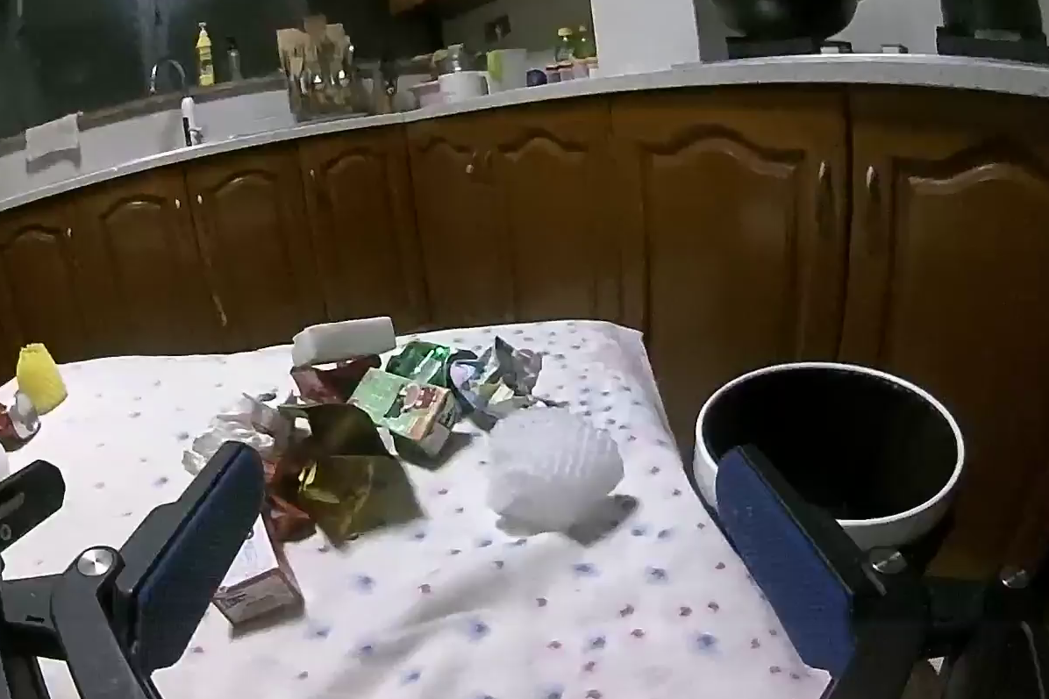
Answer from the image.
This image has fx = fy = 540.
### the round trash bin vs the white paper ball near x=552, y=465, which is further away
The round trash bin.

### Is the breadth of the white paper ball near x=552, y=465 smaller than 3.8 cm? (Y/N)
N.

